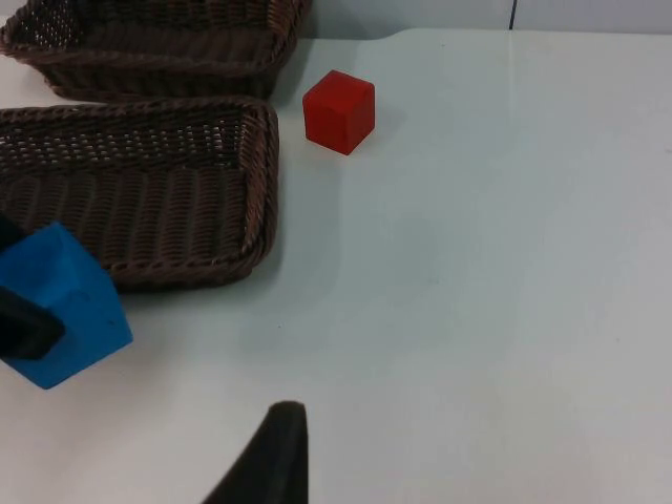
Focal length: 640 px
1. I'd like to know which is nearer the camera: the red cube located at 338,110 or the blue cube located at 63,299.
The blue cube
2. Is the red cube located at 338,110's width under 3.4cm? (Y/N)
N
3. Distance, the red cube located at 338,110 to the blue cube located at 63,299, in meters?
0.339m
